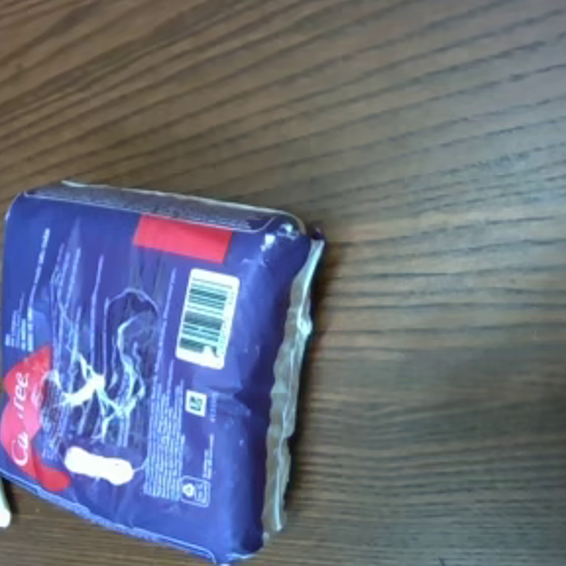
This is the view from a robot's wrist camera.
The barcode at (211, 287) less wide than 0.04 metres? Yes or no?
Yes.
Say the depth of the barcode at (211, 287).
About 22 centimetres.
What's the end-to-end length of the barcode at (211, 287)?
About 3 centimetres.
